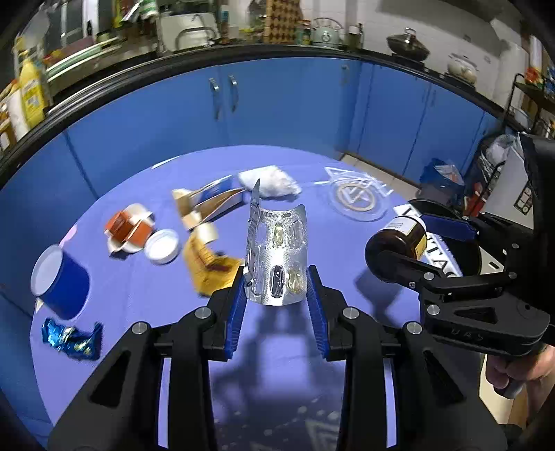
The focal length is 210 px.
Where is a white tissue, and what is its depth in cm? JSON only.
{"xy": [269, 180], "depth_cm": 26.0}
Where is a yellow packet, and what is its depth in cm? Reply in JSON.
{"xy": [205, 264], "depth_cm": 16.8}
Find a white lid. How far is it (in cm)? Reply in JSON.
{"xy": [162, 245], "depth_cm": 21.2}
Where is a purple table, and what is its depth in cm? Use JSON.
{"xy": [146, 305], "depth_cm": 17.0}
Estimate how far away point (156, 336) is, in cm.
6.6
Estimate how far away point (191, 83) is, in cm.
37.0
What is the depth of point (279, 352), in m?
0.15
